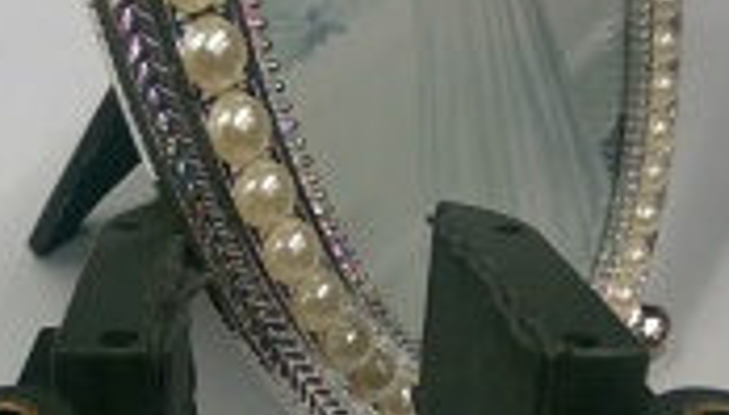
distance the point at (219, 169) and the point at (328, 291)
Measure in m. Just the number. 0.018
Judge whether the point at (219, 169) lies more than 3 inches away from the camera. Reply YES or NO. YES
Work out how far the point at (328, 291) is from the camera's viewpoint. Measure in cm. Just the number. 9.8
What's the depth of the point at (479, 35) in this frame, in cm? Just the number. 15.0
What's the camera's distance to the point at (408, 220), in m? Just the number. 0.124
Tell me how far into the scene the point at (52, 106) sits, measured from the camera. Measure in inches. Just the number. 9.5
